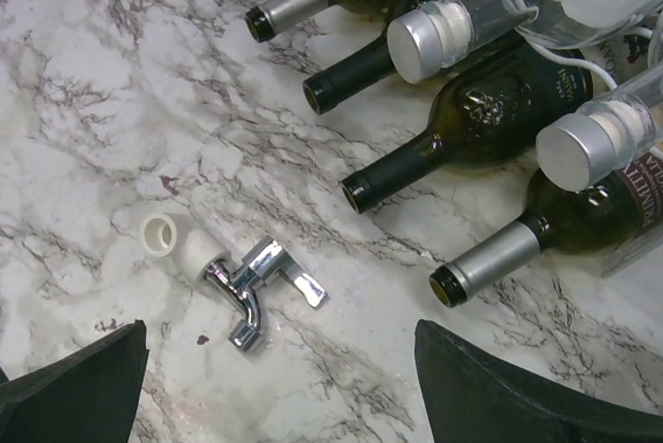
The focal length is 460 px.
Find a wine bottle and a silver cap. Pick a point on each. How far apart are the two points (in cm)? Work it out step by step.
Wine bottle: pixel (592, 220), depth ≈ 28.4 cm
Silver cap: pixel (574, 146), depth ≈ 19.3 cm
Difference across the image ≈ 7.0 cm
Depth difference = 28.4 - 19.3 = 9.1 cm
Straight-line distance = √(difference across the image² + depth difference²) = √(7.0² + 9.1²) = 11.5 cm
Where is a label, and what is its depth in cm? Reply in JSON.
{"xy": [644, 175], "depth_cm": 27.1}
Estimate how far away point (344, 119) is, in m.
0.406
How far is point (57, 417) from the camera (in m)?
0.095
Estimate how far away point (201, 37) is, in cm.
46.1
